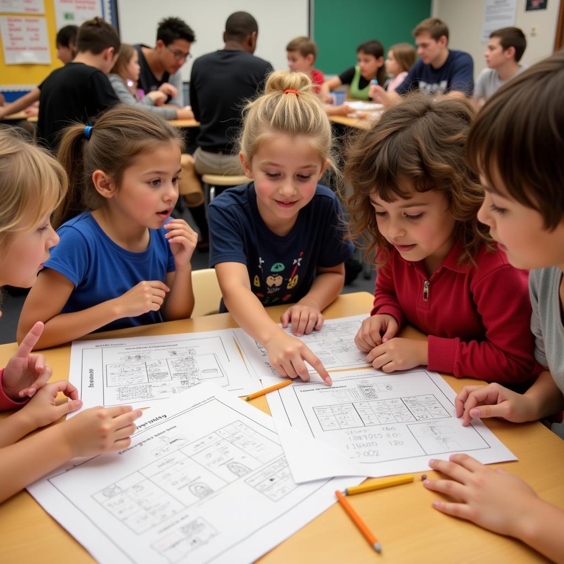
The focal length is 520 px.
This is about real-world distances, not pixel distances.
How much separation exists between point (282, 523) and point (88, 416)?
12.5 inches

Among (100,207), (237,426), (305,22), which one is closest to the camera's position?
(237,426)

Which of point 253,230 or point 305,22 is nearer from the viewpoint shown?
point 253,230

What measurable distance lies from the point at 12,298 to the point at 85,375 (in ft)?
7.36

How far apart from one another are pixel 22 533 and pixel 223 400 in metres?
0.34

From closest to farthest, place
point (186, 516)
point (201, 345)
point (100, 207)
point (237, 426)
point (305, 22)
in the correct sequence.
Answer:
point (186, 516), point (237, 426), point (201, 345), point (100, 207), point (305, 22)

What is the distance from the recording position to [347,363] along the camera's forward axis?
1.03m

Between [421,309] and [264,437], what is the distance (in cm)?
53

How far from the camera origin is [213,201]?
1377mm

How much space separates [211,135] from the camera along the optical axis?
332 centimetres

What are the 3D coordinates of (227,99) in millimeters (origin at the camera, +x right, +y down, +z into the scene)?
(-338, -1137, 3227)

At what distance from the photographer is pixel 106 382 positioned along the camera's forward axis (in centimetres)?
94

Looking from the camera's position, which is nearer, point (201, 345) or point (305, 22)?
point (201, 345)

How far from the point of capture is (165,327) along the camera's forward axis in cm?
119

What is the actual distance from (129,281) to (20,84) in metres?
4.20

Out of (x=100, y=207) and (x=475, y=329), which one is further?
(x=100, y=207)

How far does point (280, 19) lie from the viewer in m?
5.64

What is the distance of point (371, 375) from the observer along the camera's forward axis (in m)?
0.98

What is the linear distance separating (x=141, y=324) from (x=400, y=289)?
0.67 metres

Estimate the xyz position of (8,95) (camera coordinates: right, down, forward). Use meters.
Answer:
(-2.41, -1.65, 4.57)

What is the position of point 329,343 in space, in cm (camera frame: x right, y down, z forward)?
(10, 13, 112)

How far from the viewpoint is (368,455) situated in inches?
29.6

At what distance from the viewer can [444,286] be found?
43.3 inches
